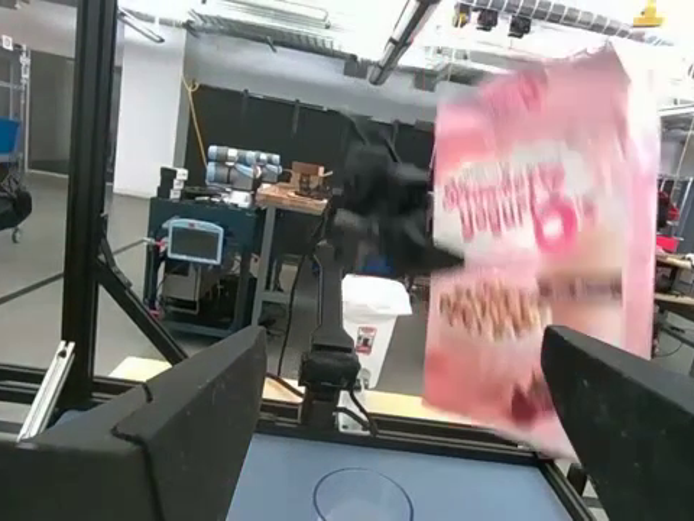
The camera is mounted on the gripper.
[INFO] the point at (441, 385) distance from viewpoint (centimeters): 45
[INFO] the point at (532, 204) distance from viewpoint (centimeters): 38
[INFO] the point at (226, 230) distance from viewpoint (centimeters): 271
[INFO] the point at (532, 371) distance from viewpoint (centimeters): 37
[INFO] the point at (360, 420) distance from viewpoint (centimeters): 73
